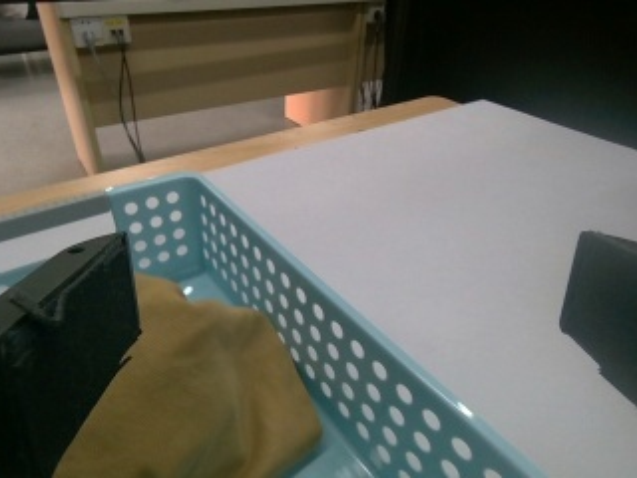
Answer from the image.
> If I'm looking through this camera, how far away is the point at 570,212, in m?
0.47 metres
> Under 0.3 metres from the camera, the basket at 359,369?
yes
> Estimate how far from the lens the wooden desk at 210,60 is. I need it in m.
1.60 metres
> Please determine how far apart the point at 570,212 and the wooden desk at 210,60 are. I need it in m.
1.46 metres
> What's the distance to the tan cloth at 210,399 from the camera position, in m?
0.19 metres
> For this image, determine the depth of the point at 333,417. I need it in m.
0.24 metres
